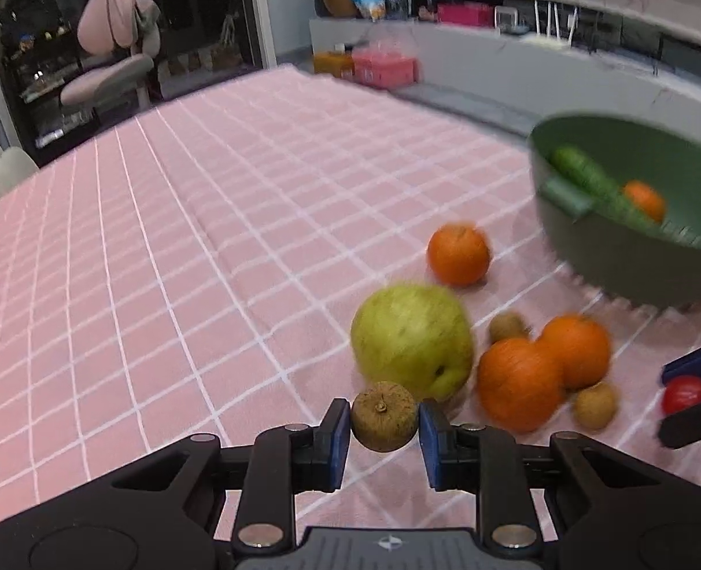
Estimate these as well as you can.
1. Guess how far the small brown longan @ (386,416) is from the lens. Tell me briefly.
Estimated at 12.9 cm.
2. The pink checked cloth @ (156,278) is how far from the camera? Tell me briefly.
Estimated at 35.0 cm.
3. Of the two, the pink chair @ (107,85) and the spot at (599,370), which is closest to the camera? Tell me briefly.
Going with the spot at (599,370).
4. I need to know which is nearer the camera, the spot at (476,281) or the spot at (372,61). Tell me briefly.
The nearer one is the spot at (476,281).
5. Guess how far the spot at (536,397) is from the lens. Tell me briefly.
Roughly 18.6 cm from the viewpoint.
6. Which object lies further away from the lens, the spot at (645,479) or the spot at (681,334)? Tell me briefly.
The spot at (681,334) is further.
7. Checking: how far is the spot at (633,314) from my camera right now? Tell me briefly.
The depth is 25.4 cm.
